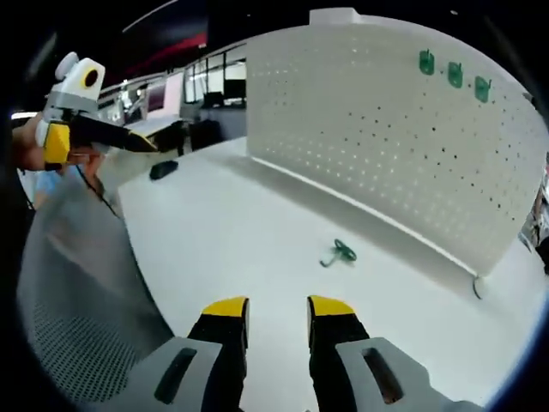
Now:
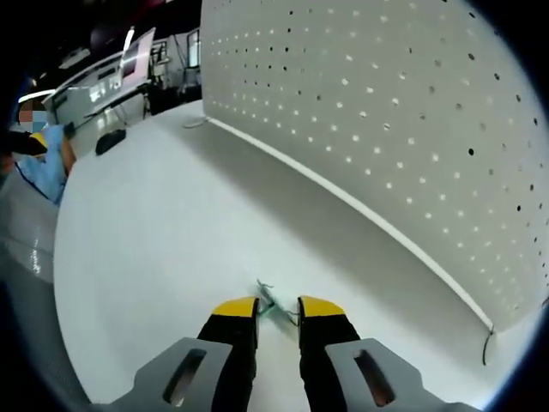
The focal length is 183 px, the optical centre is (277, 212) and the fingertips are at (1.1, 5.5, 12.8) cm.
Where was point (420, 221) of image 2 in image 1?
[415, 216]
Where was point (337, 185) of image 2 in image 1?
[354, 199]
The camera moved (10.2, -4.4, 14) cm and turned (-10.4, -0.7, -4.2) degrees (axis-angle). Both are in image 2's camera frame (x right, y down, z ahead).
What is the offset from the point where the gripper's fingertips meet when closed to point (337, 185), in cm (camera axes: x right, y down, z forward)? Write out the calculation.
In image 1: (354, 199)
Lens distortion: too large to triangulate
Depth by eye: about 20.4 cm
Right of the camera: about 7.0 cm
Down from the camera: about -3.2 cm
From the fingertips = (right, down, depth) - fingertips = (7.0, -3.2, 20.4) - (1.1, 5.5, 12.8) = (5.9, -8.7, 7.6) cm
Would the fingertips close on that exact spot? no
